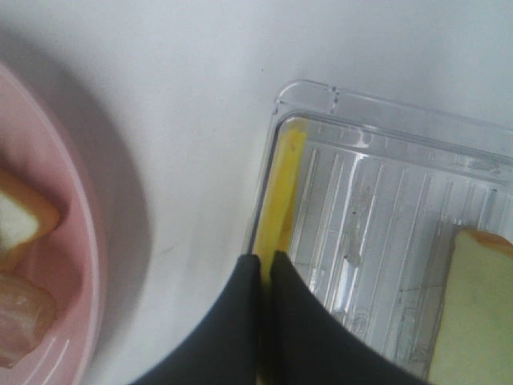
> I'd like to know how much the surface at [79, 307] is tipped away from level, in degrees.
48 degrees
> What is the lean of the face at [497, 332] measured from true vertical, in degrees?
12 degrees
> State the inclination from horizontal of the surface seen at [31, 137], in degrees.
27 degrees
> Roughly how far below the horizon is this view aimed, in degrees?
82 degrees
